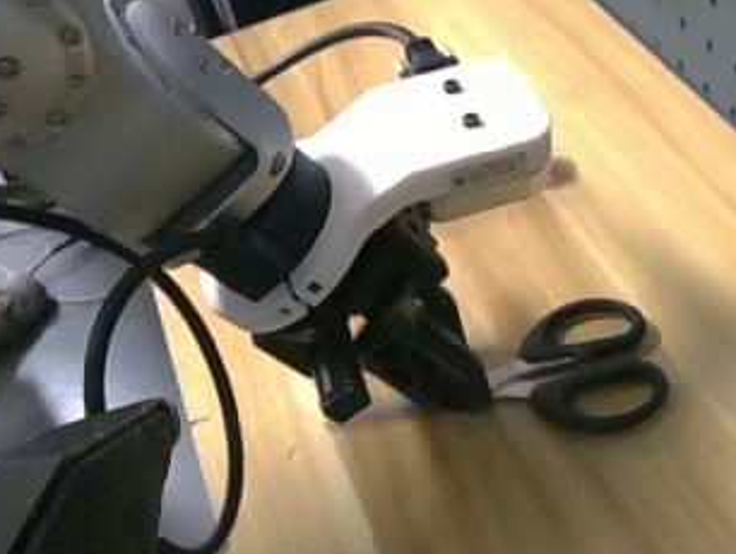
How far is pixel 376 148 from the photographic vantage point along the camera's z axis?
31.9cm

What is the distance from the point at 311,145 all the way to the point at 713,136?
223 millimetres

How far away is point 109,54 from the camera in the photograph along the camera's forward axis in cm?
24.4

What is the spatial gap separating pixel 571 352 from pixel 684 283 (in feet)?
0.20

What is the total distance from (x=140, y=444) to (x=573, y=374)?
296 millimetres

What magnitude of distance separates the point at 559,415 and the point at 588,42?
258 mm

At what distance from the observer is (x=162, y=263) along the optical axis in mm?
294

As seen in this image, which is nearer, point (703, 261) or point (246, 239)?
point (246, 239)

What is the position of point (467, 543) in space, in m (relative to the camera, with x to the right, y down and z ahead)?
(0.036, 0.096, 0.333)

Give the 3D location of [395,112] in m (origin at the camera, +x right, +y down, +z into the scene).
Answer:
(0.010, -0.056, 0.329)

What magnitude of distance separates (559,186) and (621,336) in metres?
0.10

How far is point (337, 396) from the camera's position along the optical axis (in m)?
0.34

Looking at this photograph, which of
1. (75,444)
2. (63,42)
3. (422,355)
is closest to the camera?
(75,444)

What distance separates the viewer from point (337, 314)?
33.9 cm

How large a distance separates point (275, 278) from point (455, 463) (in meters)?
0.11

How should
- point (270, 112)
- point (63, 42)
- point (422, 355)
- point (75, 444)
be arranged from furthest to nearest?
point (422, 355), point (270, 112), point (63, 42), point (75, 444)

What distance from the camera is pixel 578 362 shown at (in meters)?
0.38

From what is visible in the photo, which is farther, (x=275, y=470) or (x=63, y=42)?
(x=275, y=470)

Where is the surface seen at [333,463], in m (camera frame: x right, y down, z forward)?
(-0.013, 0.074, 0.371)

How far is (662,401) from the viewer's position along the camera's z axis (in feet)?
1.16

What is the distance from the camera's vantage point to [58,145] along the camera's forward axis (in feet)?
0.85

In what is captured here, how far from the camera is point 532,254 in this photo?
0.43 m

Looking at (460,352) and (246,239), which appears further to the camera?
(460,352)
